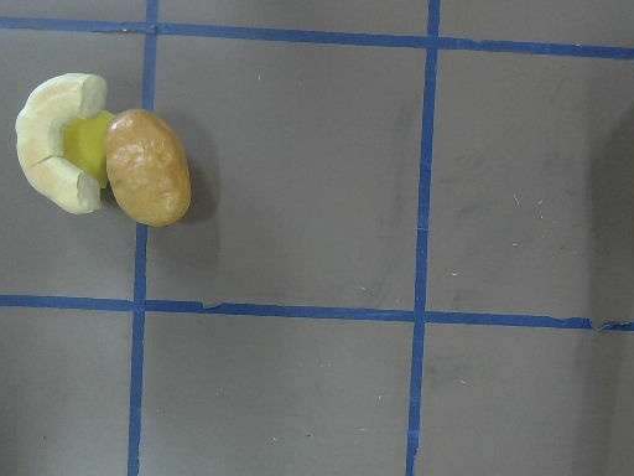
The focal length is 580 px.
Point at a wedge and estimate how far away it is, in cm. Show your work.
Pixel: (55, 156)
Edge pixels: (56, 204), (62, 75)
Apparent span = √((62 − 56)² + (204 − 75)²) = 129 px
Physical span ≈ 9.8 cm
Depth = focal length × physical span ÷ apparent span = 580 × 9.8 ÷ 129 = 44.1 cm
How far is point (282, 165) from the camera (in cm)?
49.8
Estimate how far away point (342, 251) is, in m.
0.502
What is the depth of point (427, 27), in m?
0.496
